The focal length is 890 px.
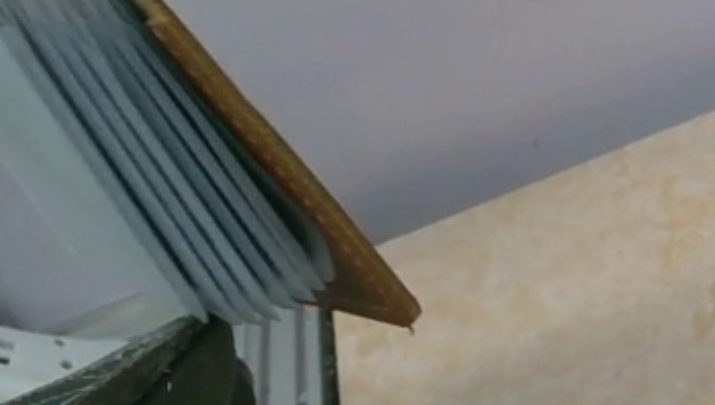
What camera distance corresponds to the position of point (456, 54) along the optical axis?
0.712 metres

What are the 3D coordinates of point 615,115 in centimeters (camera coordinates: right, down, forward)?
(22.7, -7.6, 75.1)

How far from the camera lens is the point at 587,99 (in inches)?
29.17

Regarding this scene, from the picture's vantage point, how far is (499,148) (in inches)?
30.06

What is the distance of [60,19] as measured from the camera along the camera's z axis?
124mm

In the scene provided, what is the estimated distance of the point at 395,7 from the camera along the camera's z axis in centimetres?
68.7

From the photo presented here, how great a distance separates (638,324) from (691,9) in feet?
0.951

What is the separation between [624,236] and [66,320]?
20.02 inches

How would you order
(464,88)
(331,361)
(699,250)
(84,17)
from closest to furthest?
(84,17)
(699,250)
(331,361)
(464,88)

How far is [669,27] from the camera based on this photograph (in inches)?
27.81

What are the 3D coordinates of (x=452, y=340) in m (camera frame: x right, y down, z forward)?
(0.069, 0.099, 0.631)

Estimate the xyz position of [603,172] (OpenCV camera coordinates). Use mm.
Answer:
(201, -24, 699)

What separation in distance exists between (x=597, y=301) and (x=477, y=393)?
0.105 meters

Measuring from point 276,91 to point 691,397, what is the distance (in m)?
0.399

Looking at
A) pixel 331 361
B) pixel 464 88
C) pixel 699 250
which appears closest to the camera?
pixel 699 250

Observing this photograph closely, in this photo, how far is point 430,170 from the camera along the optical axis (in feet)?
2.536

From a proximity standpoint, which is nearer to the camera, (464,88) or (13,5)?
(13,5)

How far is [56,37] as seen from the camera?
12.4cm

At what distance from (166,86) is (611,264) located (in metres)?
0.538

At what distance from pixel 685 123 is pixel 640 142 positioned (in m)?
0.041

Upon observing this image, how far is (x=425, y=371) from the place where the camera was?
61.9 cm

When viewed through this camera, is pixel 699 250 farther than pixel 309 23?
No

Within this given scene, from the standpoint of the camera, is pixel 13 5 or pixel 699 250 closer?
pixel 13 5
